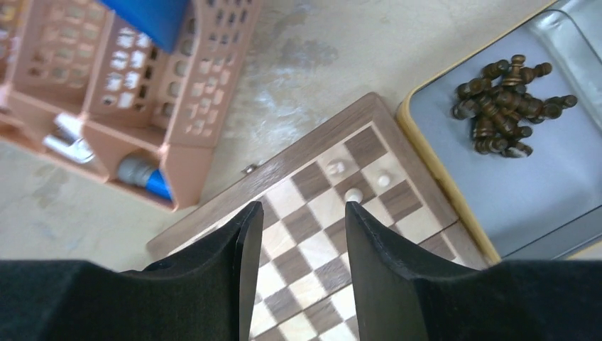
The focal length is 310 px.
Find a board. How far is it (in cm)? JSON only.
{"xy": [304, 310], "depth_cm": 30.6}
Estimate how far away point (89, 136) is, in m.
0.269
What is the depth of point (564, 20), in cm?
27.7
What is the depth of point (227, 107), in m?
0.330
